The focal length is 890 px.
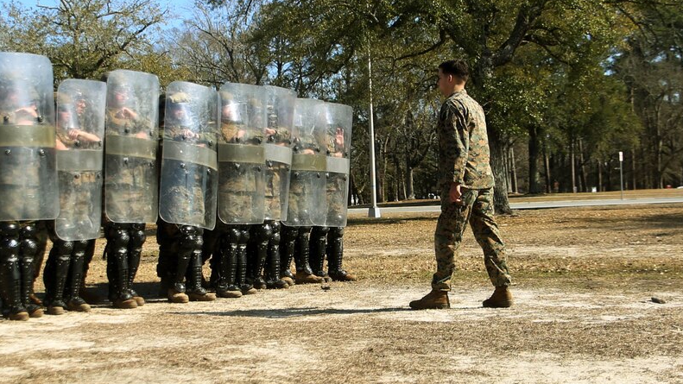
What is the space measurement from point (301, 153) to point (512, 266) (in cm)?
389

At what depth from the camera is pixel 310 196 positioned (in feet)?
37.3

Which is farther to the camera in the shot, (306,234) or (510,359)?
(306,234)

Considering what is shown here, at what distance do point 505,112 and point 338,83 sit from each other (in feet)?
23.6

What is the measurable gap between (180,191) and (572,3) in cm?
1776

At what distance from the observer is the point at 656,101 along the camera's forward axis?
69264mm

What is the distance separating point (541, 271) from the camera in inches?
484

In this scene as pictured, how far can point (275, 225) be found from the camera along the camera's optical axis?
10.7 meters

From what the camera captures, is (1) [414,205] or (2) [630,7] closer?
(2) [630,7]

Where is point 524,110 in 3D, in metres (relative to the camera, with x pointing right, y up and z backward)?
(5.28, 2.37, -25.79)

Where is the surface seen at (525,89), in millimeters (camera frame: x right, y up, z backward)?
(5329, 2979, -25905)

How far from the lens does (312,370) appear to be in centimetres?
563

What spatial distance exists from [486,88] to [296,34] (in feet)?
18.9

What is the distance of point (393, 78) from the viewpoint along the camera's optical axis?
1130 inches

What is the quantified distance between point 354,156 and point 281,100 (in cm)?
5145

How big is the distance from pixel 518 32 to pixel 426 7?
385 cm

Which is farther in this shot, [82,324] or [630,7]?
[630,7]

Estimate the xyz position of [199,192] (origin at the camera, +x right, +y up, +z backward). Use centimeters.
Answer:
(-153, 0, -961)

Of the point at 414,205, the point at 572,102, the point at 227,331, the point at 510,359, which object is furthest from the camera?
the point at 414,205

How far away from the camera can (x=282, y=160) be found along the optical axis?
10.8 meters

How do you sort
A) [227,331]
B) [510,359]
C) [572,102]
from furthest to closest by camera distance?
[572,102] > [227,331] > [510,359]

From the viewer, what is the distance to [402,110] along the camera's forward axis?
31256 mm

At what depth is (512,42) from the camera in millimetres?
27077
